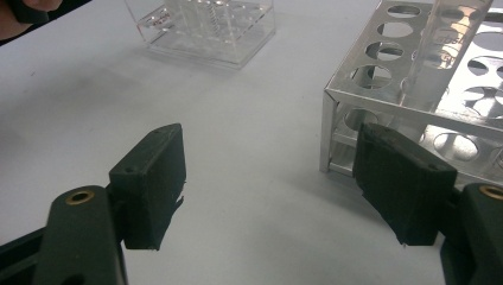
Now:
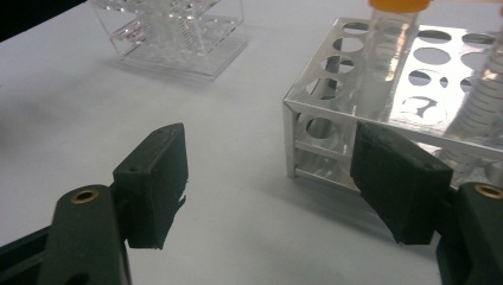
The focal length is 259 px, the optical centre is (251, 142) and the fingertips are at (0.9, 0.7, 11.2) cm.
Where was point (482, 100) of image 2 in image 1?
out of view
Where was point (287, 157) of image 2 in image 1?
[322, 150]
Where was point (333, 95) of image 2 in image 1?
[380, 84]
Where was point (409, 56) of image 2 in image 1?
[472, 41]
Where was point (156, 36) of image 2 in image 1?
[183, 22]
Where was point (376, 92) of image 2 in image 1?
[433, 80]
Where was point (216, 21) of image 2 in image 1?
[244, 8]
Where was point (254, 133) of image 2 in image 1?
[284, 124]
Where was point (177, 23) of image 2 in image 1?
[205, 9]
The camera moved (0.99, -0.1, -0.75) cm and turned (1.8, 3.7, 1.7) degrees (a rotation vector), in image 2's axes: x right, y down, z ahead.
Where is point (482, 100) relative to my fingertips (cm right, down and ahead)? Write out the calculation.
In image 1: out of view, so can't triangulate
Depth by eye ≈ 9.9 cm
Right of the camera = (x − centre x) × depth ÷ focal length = (482 − 251) × 9.9 ÷ 259 = 8.8 cm
Down from the camera = (y − centre y) × depth ÷ focal length = (100 − 142) × 9.9 ÷ 259 = -1.6 cm
Offset = (right, down, depth) − fingertips = (8.8, -1.6, 9.9) − (0.9, 0.7, 11.2) = (7.9, -2.3, -1.3) cm
Would closing now pinch that exact spot? no
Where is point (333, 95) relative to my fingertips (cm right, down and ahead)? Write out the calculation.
In image 1: (380, 84)
Lens distortion: small
Corrected for the turn = (380, 84) rotated by (-1.8, -3.7, -1.7) degrees = (357, 91)
Disparity in x = 357 − 333 = 24 px
Pixels from centre = 357 − 251 = 106 px
Depth = (focal length × move right − pixels from centre × move ahead) ÷ disparity = (259 × 0.99 − 106 × (-0.75)) ÷ 24 = (256.41 − (-79.5)) ÷ 24 = 335.91 ÷ 24 = 14.0 cm
Right of the camera = (x − centre x) × depth ÷ focal length = (333 − 251) × 14.0 ÷ 259 = 4.4 cm
Down from the camera = (y − centre y) × depth ÷ focal length = (95 − 142) × 14.0 ÷ 259 = -2.5 cm
Offset = (right, down, depth) − fingertips = (4.4, -2.5, 14.0) − (0.9, 0.7, 11.2) = (3.5, -3.2, 2.8) cm
Would closing now pinch that exact spot? no
